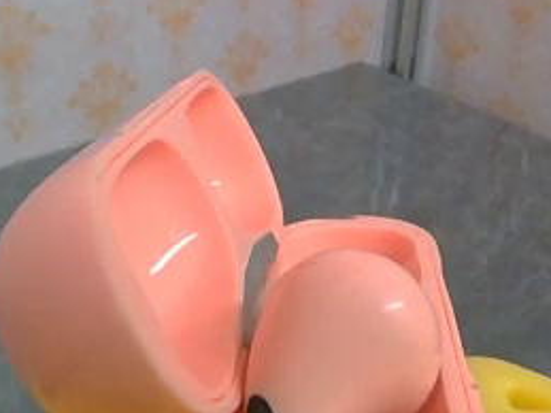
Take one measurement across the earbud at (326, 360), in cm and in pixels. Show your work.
Real size ≈ 1.5 cm
Edge pixels: (249, 360), (439, 360)
Size in the image = 439 - 249 = 190 px
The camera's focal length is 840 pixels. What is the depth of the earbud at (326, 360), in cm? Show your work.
Depth = focal length · real size / size in the image = 840 · 1.5 / 190 = 6.6 cm
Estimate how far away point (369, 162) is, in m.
0.66
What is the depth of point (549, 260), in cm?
55.4
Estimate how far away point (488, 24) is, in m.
0.82
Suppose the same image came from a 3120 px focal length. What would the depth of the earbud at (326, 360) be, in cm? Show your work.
Depth = focal length · real size / size in the image = 3120 · 1.5 / 190 = 24.6 cm
